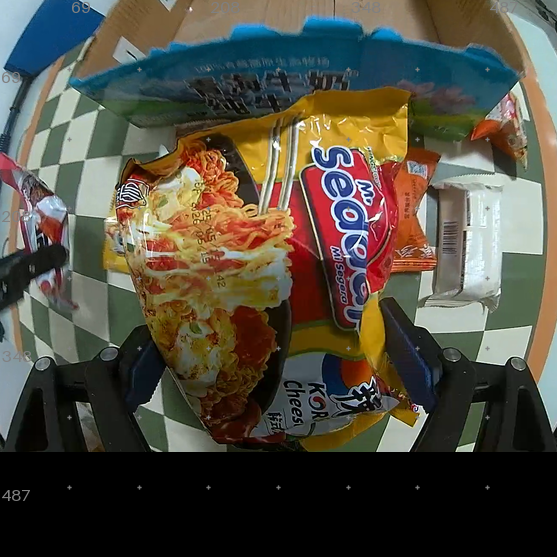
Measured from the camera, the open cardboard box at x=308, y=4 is twenty-two centimetres away.
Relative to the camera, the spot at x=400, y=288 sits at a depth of twenty centimetres.
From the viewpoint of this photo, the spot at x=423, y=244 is nineteen centimetres away.
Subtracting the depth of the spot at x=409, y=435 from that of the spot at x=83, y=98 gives eleven centimetres.
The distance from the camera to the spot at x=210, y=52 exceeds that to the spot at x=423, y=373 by seven centimetres.
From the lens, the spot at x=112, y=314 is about twenty-five centimetres away.
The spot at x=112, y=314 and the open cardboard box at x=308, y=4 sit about forty-three centimetres from each other.
